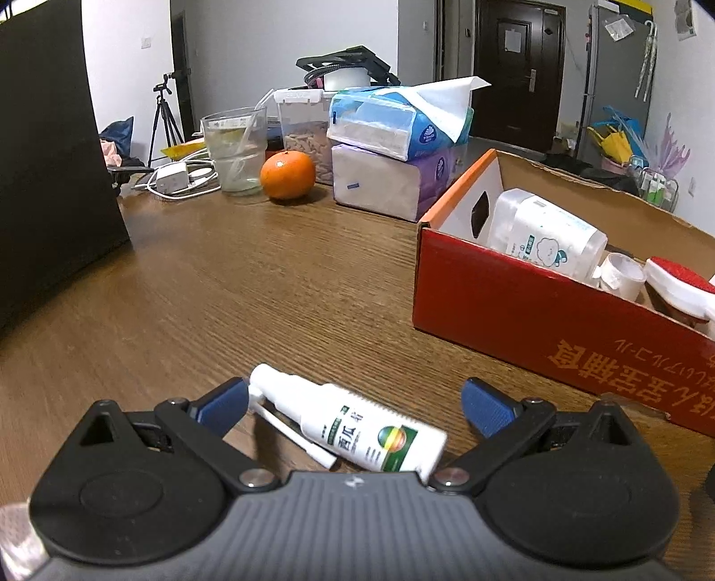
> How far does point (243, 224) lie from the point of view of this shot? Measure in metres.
0.326 metres
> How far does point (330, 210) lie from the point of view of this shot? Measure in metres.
0.342 metres
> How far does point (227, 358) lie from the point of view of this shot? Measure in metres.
0.190 metres
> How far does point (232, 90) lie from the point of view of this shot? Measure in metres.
2.840 metres
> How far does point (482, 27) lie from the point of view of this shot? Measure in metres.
2.938 metres
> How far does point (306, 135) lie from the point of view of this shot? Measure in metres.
0.375 metres
